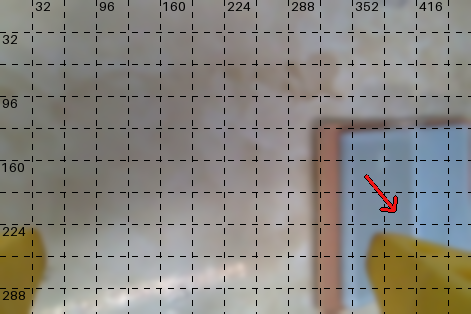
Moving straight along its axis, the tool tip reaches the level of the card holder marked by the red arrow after 8.2cm.
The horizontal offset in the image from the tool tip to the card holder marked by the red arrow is 11.2cm to the right.
